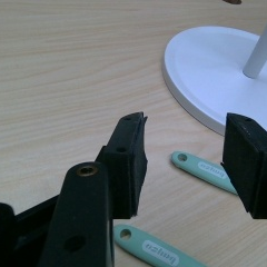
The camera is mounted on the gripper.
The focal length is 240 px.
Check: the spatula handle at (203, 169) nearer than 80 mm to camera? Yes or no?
no
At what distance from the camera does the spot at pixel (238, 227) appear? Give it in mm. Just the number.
168
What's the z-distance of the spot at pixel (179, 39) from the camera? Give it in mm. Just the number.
300
